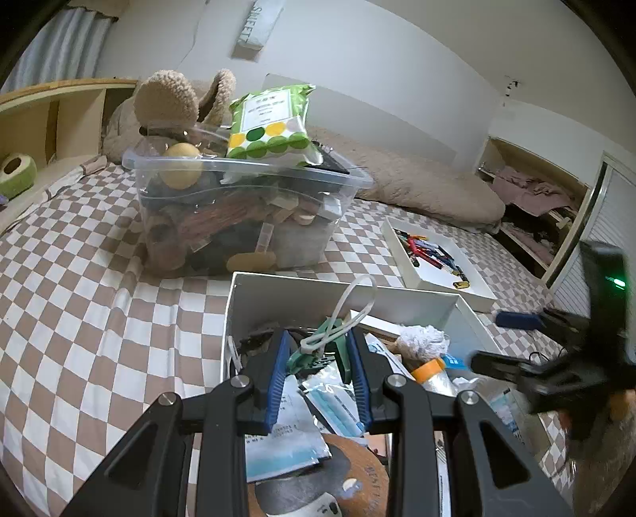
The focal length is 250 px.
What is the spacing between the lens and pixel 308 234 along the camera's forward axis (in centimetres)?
41.7

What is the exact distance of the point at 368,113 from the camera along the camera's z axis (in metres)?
0.985

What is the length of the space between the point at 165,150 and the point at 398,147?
3.982 ft

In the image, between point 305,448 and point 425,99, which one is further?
point 425,99

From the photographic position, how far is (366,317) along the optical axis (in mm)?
266

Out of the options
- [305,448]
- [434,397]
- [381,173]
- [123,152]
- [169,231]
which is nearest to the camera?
[434,397]

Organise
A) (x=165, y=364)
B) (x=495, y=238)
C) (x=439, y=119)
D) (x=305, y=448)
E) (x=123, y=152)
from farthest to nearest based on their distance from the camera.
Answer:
(x=495, y=238) → (x=439, y=119) → (x=123, y=152) → (x=165, y=364) → (x=305, y=448)

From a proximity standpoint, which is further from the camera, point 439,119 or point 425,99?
point 439,119

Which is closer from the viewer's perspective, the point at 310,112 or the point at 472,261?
the point at 472,261

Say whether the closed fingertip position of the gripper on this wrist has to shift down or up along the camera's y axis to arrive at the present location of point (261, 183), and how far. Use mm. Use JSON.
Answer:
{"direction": "up", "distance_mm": 154}

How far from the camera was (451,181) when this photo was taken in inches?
40.67

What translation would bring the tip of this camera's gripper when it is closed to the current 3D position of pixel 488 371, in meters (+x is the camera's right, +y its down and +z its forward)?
(0.126, 0.037, 0.004)

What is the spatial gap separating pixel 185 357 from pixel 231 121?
0.310 m

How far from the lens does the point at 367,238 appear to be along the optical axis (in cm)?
63.8

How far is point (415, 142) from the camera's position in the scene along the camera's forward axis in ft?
3.692

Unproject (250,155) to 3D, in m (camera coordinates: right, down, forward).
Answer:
(-0.079, -0.142, 0.264)

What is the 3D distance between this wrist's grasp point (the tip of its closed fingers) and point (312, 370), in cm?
8.3

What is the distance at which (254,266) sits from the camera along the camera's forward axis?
1.342ft

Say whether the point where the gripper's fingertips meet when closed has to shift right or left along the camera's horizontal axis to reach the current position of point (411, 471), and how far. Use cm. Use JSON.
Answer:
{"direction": "right", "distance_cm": 2.4}

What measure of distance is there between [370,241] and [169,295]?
49.3 cm

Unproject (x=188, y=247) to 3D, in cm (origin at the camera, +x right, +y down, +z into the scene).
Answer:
(-18.8, -3.7, 32.6)

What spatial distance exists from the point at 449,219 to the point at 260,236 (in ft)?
3.188

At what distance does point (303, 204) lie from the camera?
0.363 metres

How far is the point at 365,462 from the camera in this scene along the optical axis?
128 millimetres

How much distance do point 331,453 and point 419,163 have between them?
3.832ft

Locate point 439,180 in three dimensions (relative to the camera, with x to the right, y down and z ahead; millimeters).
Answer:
(568, -422, 962)

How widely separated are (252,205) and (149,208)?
0.488 feet
